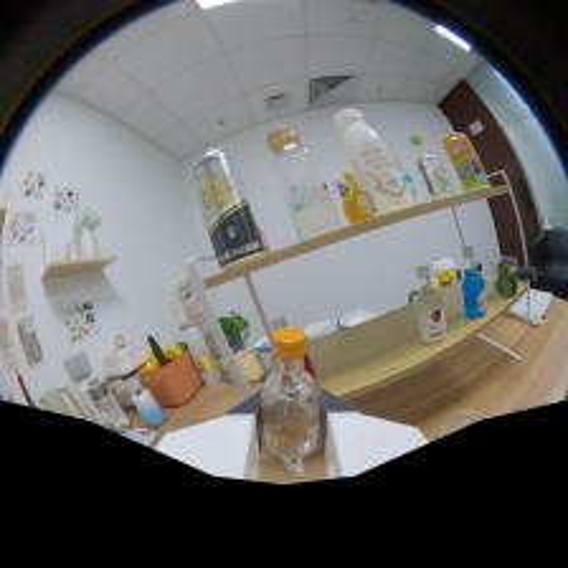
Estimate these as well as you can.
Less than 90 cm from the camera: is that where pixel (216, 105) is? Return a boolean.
false
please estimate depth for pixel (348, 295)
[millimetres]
2059 mm
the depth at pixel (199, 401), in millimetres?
606 mm
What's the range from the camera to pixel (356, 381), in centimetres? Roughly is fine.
23 cm
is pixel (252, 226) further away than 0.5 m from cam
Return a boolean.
false
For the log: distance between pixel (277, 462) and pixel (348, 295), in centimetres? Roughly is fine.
188 cm
